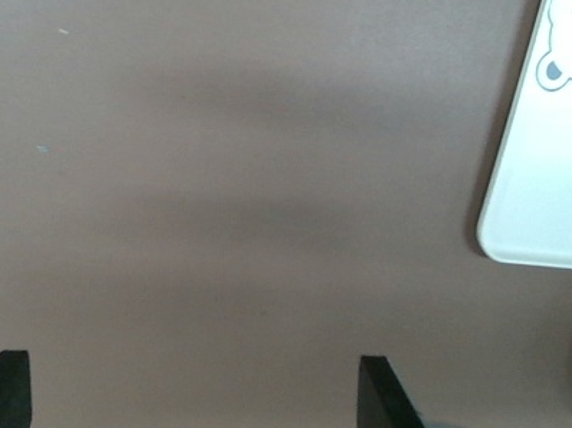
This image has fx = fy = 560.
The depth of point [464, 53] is 46.1 centimeters.
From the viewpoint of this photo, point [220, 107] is 41.5 centimeters away.
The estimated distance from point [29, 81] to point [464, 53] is 34.0 centimeters.
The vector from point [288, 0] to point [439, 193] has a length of 21.1 centimeters.
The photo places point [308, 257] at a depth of 47.8 centimeters.
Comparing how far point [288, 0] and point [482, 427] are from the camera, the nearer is point [288, 0].
